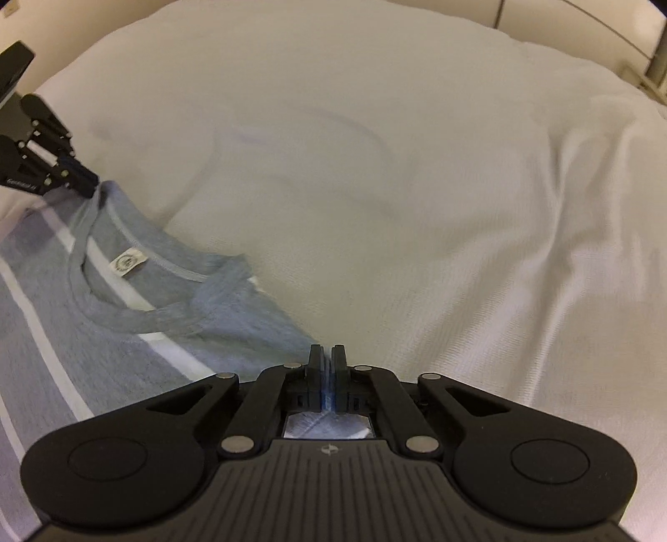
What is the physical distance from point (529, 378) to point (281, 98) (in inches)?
11.91

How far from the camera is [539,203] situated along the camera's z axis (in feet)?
0.639

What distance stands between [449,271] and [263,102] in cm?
22.9

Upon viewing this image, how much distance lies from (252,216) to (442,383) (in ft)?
0.516

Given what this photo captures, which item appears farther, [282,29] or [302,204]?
[282,29]

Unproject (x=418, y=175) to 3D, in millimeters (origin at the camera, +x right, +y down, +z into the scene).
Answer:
(65, -77, 211)

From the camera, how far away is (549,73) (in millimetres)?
335

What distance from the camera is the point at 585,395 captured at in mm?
125

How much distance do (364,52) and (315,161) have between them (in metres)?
0.231

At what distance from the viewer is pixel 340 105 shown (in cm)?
25.1

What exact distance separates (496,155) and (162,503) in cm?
28.5

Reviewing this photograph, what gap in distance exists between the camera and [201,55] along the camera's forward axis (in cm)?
32.1

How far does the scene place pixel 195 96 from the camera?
27.1cm

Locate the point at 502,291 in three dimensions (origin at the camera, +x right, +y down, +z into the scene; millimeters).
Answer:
(103, 6, 166)

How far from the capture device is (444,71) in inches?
11.50

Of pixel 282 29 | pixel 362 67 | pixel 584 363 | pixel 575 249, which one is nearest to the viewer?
pixel 584 363

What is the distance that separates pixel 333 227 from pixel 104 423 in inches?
6.44

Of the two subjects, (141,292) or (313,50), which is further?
(313,50)

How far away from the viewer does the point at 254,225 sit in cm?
19.2

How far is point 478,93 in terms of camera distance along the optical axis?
266 millimetres

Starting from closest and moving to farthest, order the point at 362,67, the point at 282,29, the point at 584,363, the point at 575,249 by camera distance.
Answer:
the point at 584,363 → the point at 575,249 → the point at 362,67 → the point at 282,29

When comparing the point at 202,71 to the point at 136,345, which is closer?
the point at 136,345

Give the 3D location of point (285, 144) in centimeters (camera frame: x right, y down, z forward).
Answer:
(-3.5, -10.8, 22.9)
